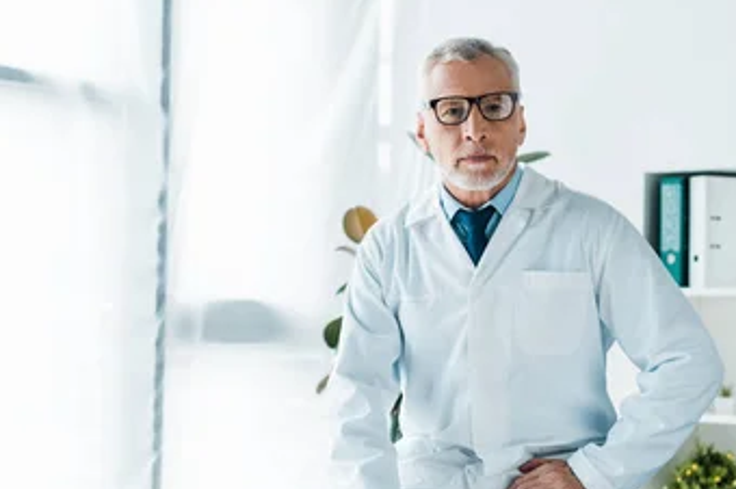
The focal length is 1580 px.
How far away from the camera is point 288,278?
4.37 metres

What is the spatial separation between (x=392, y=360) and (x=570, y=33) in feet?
7.36

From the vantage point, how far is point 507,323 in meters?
2.27

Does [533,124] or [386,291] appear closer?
[386,291]

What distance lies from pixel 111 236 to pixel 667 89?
152 cm

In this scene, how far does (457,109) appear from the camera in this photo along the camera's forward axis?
2.28 meters

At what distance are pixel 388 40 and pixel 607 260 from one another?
8.25 ft

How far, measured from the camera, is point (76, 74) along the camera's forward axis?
3767mm

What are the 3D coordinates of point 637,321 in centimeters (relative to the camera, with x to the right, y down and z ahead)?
(38, 11, 227)

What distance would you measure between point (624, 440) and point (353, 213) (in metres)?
1.83

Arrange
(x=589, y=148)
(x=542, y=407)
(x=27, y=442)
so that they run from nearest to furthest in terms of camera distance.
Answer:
(x=542, y=407), (x=27, y=442), (x=589, y=148)

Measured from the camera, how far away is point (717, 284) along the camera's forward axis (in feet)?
12.2

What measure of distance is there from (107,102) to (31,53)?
256 mm

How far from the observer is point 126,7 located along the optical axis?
3901mm

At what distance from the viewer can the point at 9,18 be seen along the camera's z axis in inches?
142

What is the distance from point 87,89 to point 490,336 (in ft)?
5.94

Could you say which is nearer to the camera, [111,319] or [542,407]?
[542,407]

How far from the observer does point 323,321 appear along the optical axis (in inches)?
176

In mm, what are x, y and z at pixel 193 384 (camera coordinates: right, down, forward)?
(-455, 365, 4103)

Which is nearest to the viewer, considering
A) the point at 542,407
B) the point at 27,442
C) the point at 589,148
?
the point at 542,407

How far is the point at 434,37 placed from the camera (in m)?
4.72

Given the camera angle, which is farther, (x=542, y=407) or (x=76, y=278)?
(x=76, y=278)

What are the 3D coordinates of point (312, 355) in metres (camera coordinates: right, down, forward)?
(-0.16, 0.31, 4.45)
